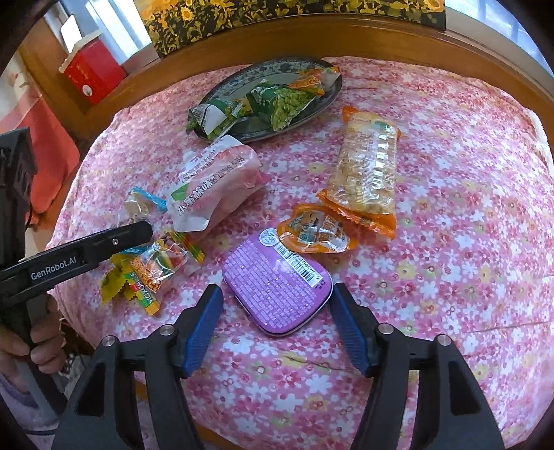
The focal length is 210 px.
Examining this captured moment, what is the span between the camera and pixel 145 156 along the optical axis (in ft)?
0.75

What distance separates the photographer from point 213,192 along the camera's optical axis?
12.2 cm

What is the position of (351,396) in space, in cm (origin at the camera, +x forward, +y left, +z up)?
(7.4, -3.5, -7.8)

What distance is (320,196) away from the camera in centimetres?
12.7

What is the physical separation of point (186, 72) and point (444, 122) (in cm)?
38.1

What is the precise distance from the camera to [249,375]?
87mm

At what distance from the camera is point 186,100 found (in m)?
0.26

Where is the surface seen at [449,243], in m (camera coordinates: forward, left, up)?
(0.103, -0.110, -0.007)

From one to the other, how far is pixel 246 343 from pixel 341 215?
89mm

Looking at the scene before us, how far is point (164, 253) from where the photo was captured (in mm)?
133

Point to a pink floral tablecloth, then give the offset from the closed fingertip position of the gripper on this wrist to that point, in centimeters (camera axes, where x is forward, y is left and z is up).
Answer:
[449,208], offset (-1.9, -11.7, 5.3)

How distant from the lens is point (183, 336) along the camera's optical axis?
0.07 meters

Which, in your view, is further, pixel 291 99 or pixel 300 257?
pixel 291 99

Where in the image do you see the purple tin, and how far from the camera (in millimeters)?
[277,284], 110 millimeters

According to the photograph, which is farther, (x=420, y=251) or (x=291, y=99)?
(x=291, y=99)

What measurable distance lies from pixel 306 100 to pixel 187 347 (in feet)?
0.65

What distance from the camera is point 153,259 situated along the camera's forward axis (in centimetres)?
13.0

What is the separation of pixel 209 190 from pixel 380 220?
10.2cm

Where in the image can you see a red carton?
(92, 74)
